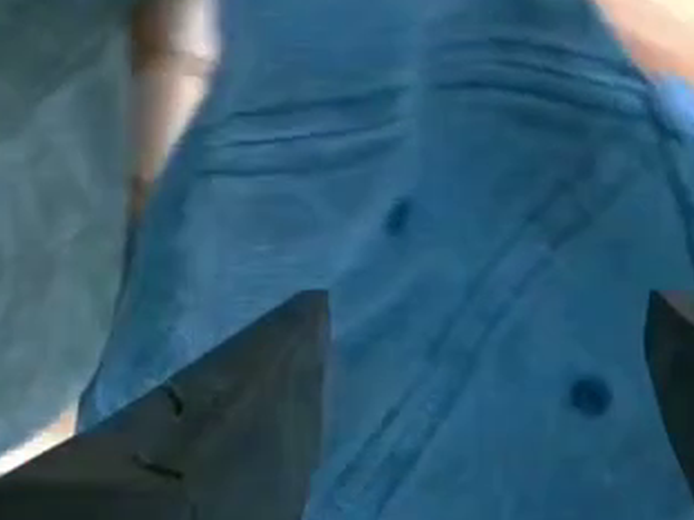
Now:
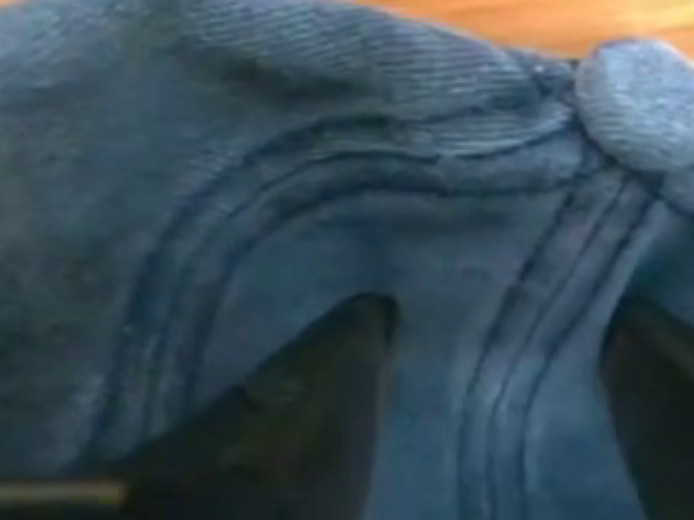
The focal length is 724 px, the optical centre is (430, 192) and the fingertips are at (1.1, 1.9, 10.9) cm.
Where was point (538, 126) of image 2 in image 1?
[628, 82]
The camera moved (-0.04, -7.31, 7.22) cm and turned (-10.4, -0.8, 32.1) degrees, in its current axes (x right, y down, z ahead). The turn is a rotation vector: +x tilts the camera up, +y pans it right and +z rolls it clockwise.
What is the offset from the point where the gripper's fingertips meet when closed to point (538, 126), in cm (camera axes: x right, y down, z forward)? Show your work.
Match in image 1: (628, 82)
Lens distortion: small
Corrected for the turn = (628, 82) rotated by (10.4, 0.8, -32.1) degrees = (518, -151)
Shift in y = -151 − 126 = -277 px
Pixels from centre = -151 − 192 = -343 px
Depth = (focal length × move down − pixels from centre × move ahead) / shift = (724 × (-7.31) − (-343) × 7.22) / (-277) = (-5292.44 − (-2476.46)) / (-277) = -2815.98 / (-277) = 10.2 cm
Right of the camera = (x − centre x) × depth / focal length = (538 − 430) × 10.2 / 724 = 1.5 cm
Down from the camera = (y − centre y) × depth / focal length = (126 − 192) × 10.2 / 724 = -0.9 cm
From the fingertips = (right, down, depth) − fingertips = (1.5, -0.9, 10.2) − (1.1, 1.9, 10.9) = (0.4, -2.8, -0.7) cm
Between the fingers? no
